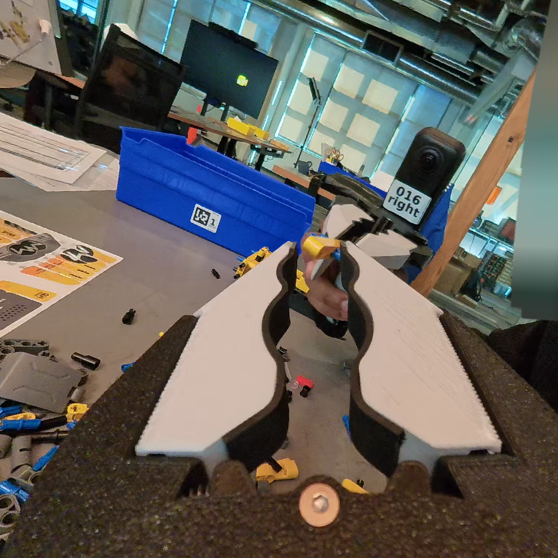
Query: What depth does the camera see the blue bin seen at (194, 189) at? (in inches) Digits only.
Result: 20.5
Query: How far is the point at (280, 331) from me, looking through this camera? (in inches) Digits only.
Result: 4.2
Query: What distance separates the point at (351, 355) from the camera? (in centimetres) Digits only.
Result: 40.3
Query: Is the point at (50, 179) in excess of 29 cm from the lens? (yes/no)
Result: Yes
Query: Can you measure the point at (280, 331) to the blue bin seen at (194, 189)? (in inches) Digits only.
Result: 17.8
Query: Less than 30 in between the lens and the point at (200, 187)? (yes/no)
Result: Yes
